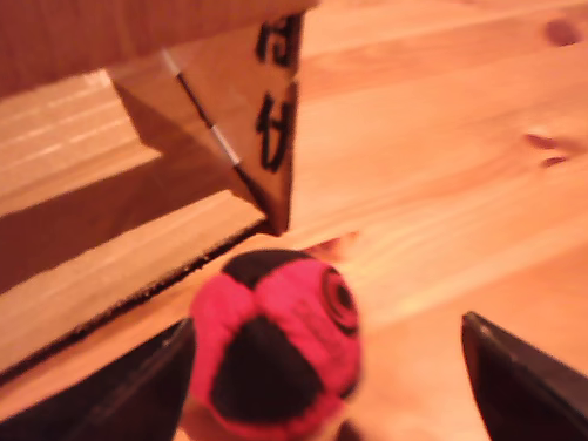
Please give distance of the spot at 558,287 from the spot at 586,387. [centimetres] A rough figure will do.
12 centimetres
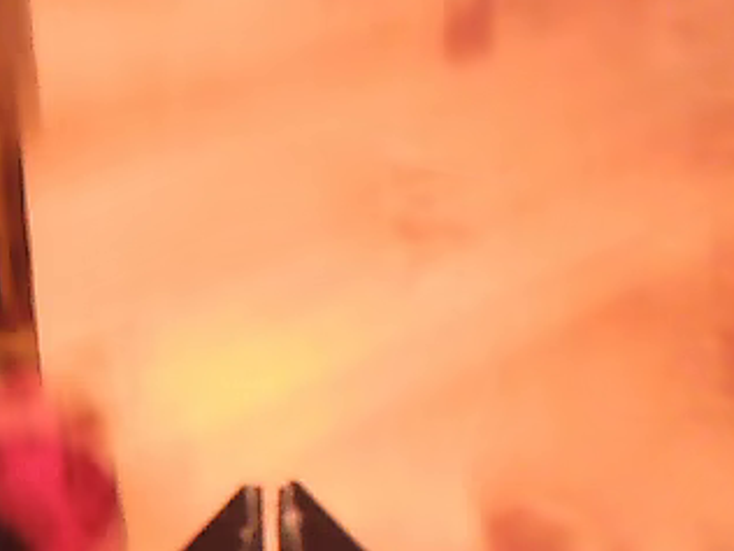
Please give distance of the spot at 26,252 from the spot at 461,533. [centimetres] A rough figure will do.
15 centimetres
